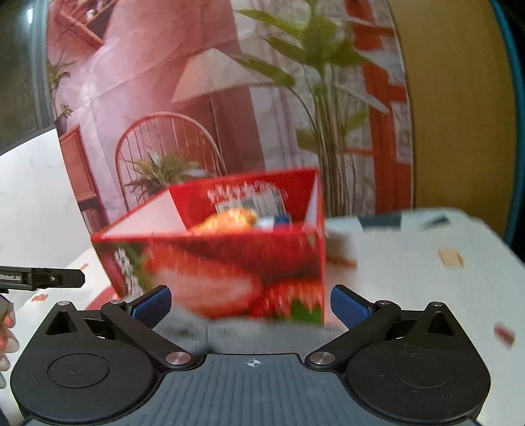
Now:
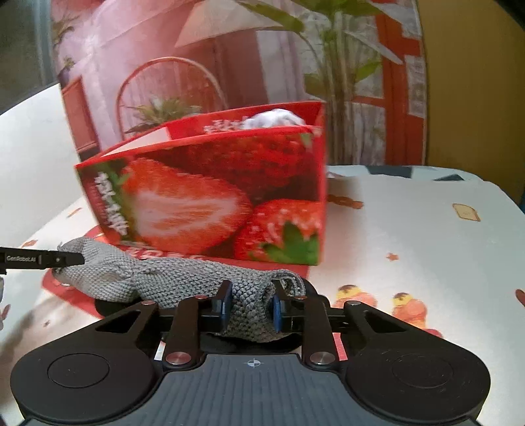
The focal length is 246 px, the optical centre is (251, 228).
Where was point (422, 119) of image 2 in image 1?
[410, 164]
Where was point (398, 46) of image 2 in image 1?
[385, 94]
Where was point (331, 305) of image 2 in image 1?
hidden
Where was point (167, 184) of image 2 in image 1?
[187, 267]
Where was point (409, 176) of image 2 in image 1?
[399, 225]
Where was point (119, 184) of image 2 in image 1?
[140, 262]
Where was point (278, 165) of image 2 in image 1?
[287, 258]
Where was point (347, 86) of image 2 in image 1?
[337, 139]
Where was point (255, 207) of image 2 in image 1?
[267, 288]
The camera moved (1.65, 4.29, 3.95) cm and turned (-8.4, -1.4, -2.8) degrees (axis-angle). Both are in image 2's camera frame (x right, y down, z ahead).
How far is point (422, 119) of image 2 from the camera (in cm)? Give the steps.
Match in image 1: (410, 164)
Lens distortion: too large to triangulate
Depth by eye ~ 42.4 cm
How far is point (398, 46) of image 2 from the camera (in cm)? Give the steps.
Match in image 1: (385, 94)
Lens distortion: too large to triangulate
Depth by eye ~ 35.0 cm
